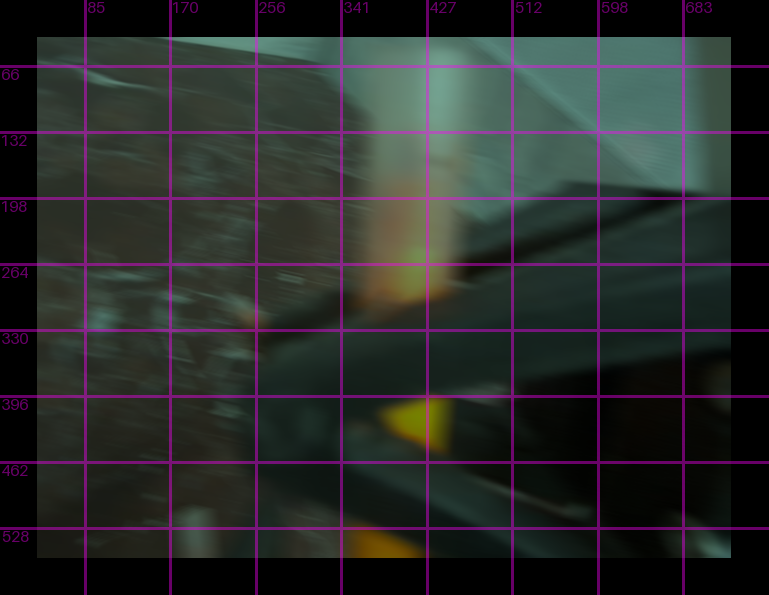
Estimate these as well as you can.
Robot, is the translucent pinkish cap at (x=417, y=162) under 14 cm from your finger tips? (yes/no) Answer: Yes.
